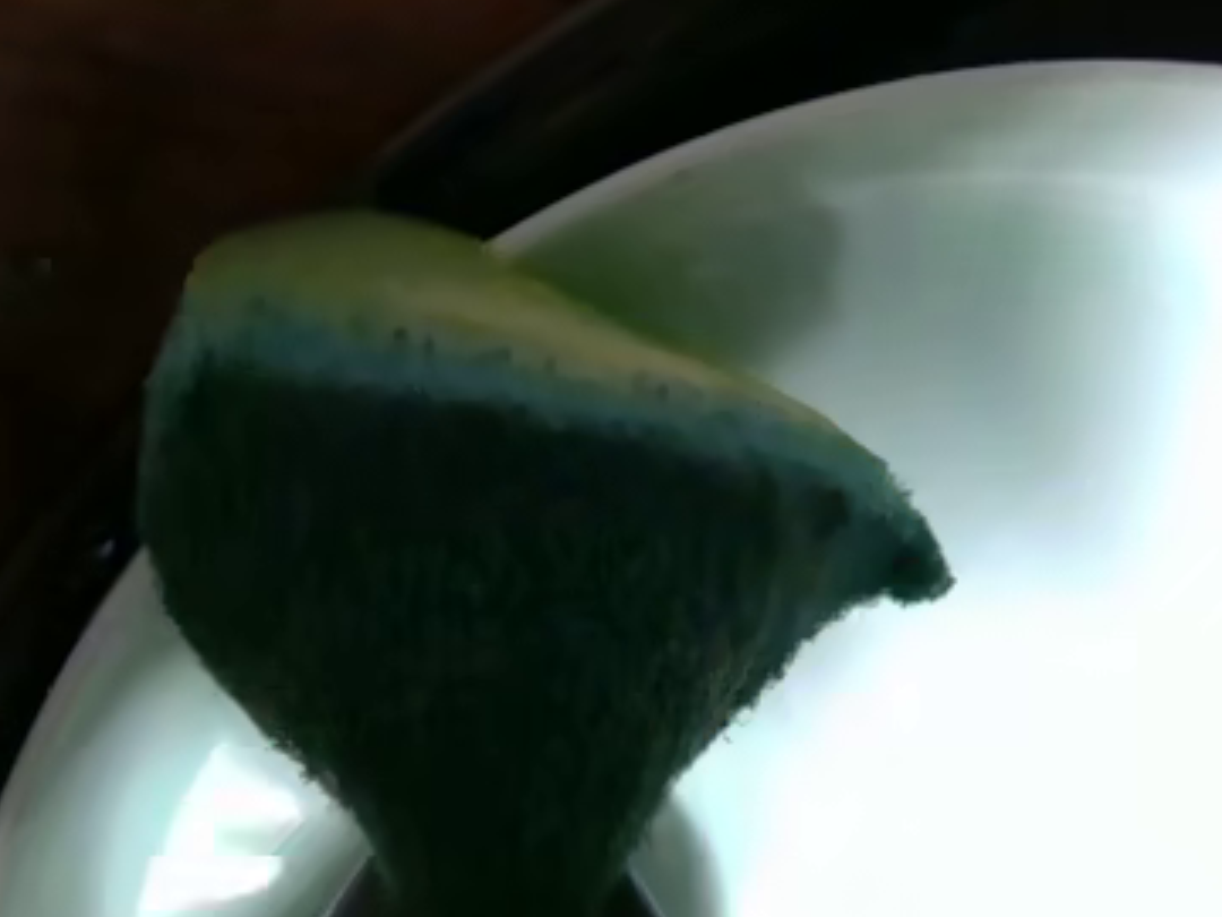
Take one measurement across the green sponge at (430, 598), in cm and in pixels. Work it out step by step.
Actual size ≈ 4.4 cm
Edge pixels: (151, 380), (667, 783)
Apparent size = √((667 − 151)² + (783 − 380)²) = 655 px
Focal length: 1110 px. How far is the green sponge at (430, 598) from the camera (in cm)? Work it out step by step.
Distance from the camera = focal length × actual size ÷ apparent size = 1110 × 4.4 ÷ 655 = 7.5 cm
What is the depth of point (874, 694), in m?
0.120
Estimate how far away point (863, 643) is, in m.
0.117
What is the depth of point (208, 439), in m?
0.072
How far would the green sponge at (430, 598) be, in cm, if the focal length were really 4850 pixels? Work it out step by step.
Distance from the camera = focal length × actual size ÷ apparent size = 4850 × 4.4 ÷ 655 = 32.6 cm
